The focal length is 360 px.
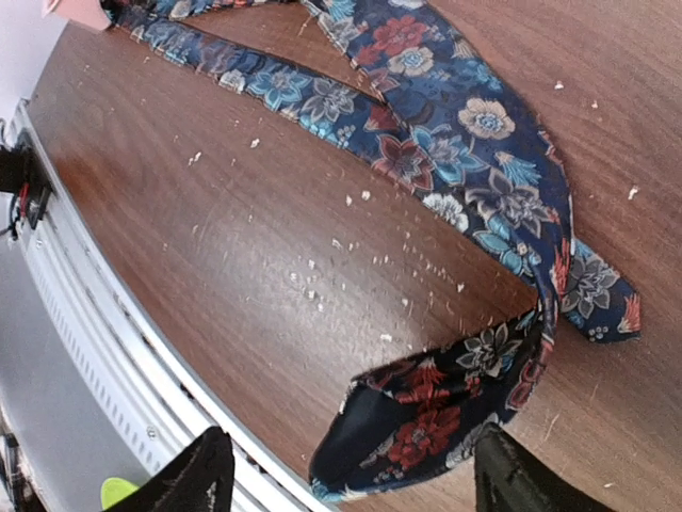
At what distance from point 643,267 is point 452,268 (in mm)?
101

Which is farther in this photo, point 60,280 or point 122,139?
point 60,280

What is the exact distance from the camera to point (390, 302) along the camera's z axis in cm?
18.3

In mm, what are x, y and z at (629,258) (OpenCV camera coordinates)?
(139, 2, 140)

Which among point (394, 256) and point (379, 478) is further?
point (394, 256)

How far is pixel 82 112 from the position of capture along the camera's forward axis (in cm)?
31.0

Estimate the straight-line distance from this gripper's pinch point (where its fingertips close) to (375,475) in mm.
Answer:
47

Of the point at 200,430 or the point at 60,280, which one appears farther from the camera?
the point at 60,280

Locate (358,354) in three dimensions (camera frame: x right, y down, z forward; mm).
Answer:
(7, 54, 189)

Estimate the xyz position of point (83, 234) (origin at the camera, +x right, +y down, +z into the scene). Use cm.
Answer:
(-25.8, -1.9, 29.1)

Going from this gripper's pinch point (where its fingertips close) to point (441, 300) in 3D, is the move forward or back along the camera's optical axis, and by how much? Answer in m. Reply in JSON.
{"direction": "forward", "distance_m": 0.082}

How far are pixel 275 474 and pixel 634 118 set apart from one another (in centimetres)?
30.0

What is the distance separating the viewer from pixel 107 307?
0.271m

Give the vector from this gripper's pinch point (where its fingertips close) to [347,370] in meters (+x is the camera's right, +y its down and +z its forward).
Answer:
(-0.001, 0.009, 0.098)

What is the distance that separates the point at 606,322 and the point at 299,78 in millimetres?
216

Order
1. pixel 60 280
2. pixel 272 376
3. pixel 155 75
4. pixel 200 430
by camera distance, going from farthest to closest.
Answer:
pixel 60 280 → pixel 155 75 → pixel 200 430 → pixel 272 376

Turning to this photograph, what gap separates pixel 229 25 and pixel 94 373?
33.5cm

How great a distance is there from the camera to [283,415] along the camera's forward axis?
204 mm

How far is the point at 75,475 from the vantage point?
12.23 inches

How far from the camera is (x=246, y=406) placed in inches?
8.44

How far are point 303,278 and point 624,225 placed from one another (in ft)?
0.573

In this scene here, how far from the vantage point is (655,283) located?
0.134 metres

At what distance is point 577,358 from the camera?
0.148 meters

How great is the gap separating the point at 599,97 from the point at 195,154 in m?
0.257

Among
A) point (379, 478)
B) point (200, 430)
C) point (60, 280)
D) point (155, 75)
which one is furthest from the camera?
point (60, 280)

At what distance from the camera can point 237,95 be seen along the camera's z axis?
225mm

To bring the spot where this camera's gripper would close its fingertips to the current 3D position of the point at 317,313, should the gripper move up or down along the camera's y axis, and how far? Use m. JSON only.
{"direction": "up", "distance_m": 0.022}
